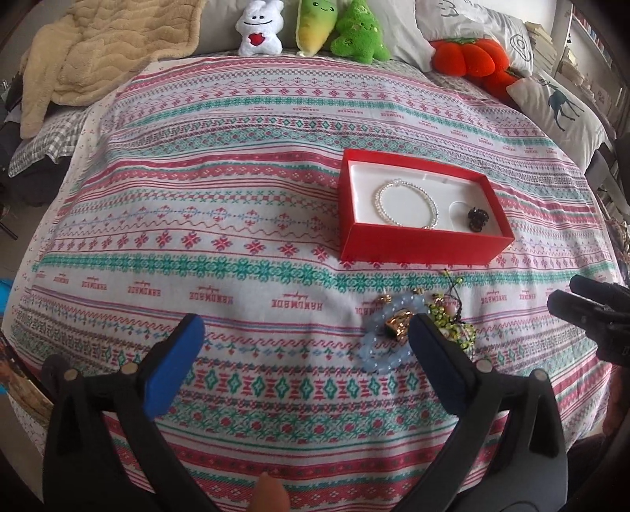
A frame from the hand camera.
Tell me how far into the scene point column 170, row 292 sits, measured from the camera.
around 18.6 centimeters
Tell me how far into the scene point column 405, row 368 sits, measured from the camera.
around 17.2 centimeters
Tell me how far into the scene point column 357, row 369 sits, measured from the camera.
around 17.1 centimeters
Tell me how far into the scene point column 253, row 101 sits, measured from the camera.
around 34.4 centimeters
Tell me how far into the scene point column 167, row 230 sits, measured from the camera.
around 20.0 centimeters
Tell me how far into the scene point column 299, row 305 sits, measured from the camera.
around 19.2 centimeters
